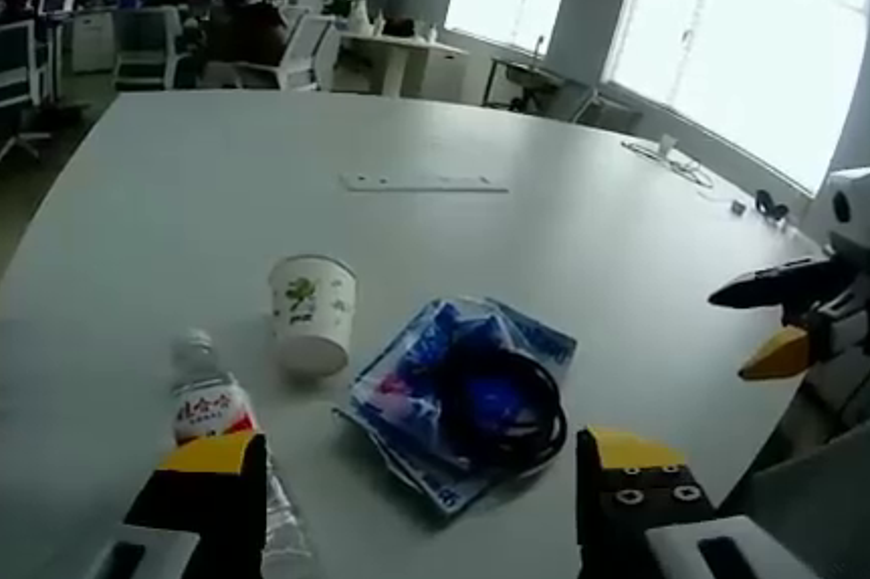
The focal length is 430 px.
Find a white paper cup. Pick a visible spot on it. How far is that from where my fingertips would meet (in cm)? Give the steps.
Where the fingertips would meet: pixel (414, 415), depth ≈ 12.4 cm
White paper cup: pixel (313, 285), depth ≈ 30.4 cm
Forward = object depth − fingertip depth = 30.4 − 12.4 = 18.0 cm
Right of the fingertips ≈ -7.7 cm
Down from the fingertips ≈ -2.5 cm
Straight-line distance = √(forward² + right² + down²) = √(18.0² + (-7.7)² + (-2.5)²) = 19.7 cm
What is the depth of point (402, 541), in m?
0.210
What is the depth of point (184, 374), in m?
0.251
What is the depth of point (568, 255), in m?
0.569
